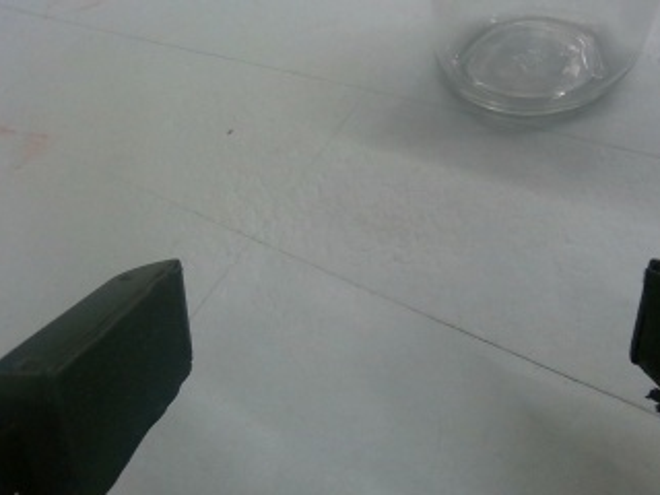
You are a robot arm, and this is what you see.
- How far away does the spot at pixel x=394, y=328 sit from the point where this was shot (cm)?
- 14.6 centimetres
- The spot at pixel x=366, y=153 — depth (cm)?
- 19.1 centimetres
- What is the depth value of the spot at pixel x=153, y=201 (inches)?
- 8.1 inches
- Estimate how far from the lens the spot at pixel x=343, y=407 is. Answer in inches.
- 5.4 inches
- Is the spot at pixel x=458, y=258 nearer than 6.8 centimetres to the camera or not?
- no
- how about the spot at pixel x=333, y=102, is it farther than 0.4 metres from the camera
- no
